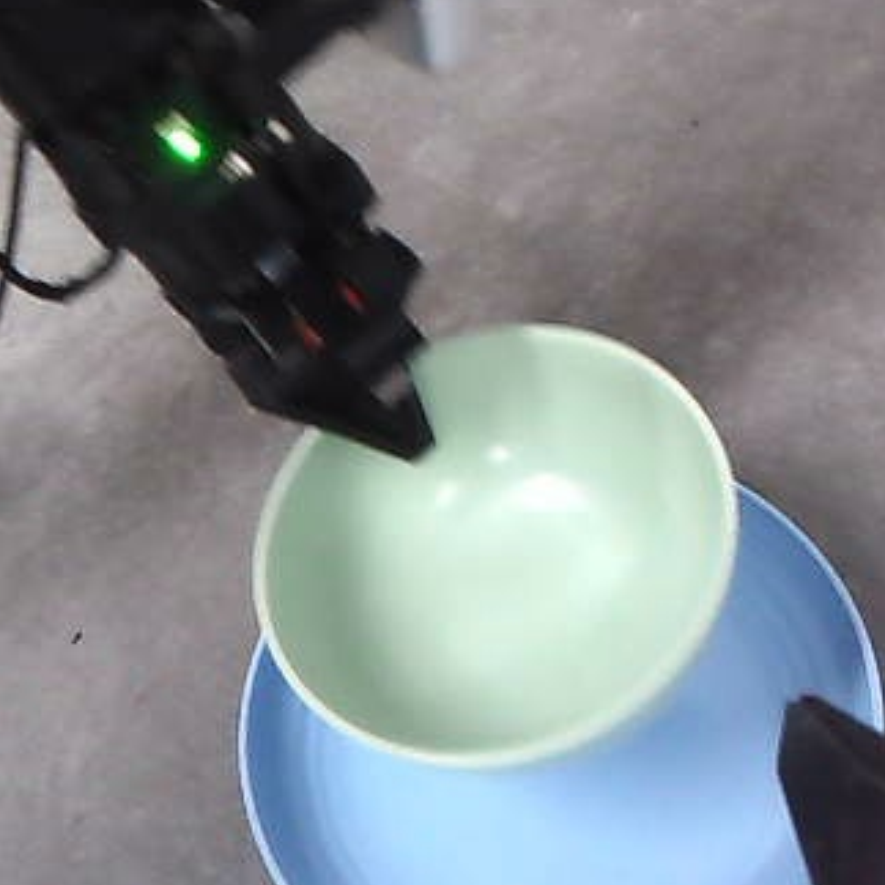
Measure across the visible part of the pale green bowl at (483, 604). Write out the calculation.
Actual span ≈ 13.7 cm
Edges: (302, 695), (702, 411)
Apparent span = sqrt((702 - 302)^2 + (695 - 411)^2) = 491 px
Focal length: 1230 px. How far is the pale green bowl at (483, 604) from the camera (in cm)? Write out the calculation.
Distance from the camera = focal length * actual span / apparent span = 1230 * 13.7 / 491 = 34.3 cm
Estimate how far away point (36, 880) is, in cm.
43.0
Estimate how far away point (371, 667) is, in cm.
36.9
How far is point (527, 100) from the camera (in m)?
0.605
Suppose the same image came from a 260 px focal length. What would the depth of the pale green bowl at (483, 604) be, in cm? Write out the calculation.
Distance from the camera = focal length * actual span / apparent span = 260 * 13.7 / 491 = 7.3 cm
